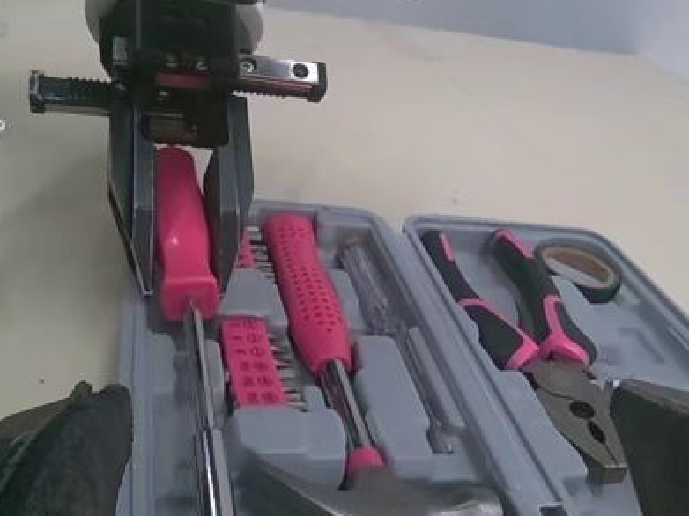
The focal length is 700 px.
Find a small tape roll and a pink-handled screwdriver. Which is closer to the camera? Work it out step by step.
Small tape roll: at (591, 272), depth ≈ 35.3 cm
Pink-handled screwdriver: at (319, 333), depth ≈ 25.1 cm
Compare the depths: 25.1 < 35.3
Closer to the camera: pink-handled screwdriver
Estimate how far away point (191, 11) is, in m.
0.216
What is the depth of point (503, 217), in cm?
40.6
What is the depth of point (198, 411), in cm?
21.5
